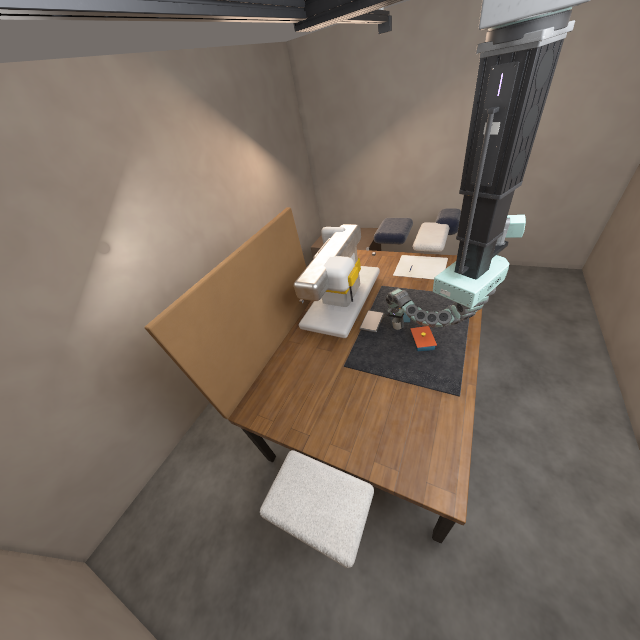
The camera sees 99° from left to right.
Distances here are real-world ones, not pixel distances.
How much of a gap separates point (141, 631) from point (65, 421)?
134.2 centimetres

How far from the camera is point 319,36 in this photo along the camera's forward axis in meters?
2.798

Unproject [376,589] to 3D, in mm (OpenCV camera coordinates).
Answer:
(336, 1604, 1601)

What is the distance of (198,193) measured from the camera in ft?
7.562

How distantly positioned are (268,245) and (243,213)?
3.969ft

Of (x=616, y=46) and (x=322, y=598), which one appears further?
(x=616, y=46)

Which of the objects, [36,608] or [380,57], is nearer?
[36,608]

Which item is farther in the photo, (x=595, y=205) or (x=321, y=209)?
(x=321, y=209)

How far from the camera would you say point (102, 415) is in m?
1.921

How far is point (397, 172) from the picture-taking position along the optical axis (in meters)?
3.352

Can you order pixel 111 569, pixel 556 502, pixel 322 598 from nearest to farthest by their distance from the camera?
pixel 322 598 < pixel 556 502 < pixel 111 569

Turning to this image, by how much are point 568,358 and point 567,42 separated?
2623 mm

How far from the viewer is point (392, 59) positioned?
2683mm

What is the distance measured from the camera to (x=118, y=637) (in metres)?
1.441

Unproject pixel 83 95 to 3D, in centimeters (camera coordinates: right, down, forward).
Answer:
(-136.4, -129.5, 155.2)

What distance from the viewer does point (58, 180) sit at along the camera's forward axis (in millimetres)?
1517

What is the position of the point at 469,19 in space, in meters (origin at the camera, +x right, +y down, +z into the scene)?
(1.286, -2.585, 2.314)

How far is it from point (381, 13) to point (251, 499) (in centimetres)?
315.3

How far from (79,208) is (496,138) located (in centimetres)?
215.0

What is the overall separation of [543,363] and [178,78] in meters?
3.808

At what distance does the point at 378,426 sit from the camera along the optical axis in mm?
1550

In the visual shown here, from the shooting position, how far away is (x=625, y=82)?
2.196 m

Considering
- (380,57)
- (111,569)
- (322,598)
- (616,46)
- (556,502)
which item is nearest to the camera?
(322,598)
